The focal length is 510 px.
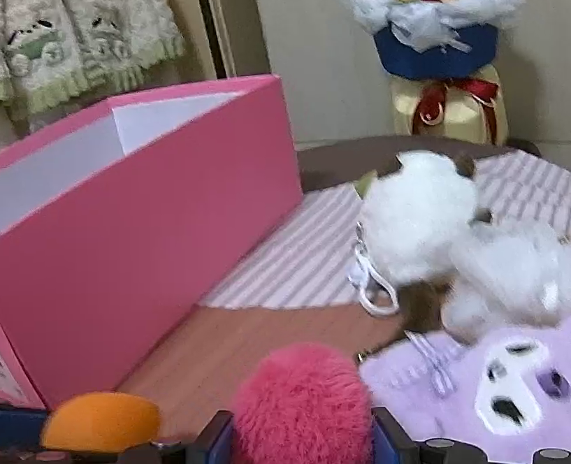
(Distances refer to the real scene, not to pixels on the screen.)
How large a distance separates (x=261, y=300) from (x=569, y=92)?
83.1 cm

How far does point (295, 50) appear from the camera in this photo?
1060 mm

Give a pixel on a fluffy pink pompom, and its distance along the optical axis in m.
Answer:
[304, 448], 0.123 m

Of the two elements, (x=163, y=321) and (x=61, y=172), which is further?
(x=61, y=172)

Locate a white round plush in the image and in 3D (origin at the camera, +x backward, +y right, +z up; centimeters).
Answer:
(419,217), at (-27.2, 7.1, 0.9)

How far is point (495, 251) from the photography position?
22.6 cm

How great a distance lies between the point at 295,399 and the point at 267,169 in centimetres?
27.7

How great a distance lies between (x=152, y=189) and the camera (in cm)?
28.4

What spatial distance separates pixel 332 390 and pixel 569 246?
0.476 feet

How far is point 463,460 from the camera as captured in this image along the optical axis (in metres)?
0.09

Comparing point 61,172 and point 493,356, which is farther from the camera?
point 61,172

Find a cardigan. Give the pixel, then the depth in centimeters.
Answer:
[49,15], 96.3 centimeters

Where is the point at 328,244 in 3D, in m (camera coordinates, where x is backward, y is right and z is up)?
(-0.366, 0.030, -0.009)

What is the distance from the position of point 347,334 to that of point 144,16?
3.560 feet

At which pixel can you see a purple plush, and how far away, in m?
(510,392), 0.168 m

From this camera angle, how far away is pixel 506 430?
15.8cm

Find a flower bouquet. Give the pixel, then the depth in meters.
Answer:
[433,15], 0.658 meters

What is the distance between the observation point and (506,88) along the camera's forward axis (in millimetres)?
914

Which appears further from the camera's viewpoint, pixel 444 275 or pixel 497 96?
pixel 497 96

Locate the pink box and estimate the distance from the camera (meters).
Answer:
(126, 259), 0.270 meters

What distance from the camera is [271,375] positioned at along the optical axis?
0.14 m

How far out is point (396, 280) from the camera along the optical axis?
280mm

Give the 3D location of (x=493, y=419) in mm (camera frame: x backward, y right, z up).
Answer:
(-163, 73, -64)
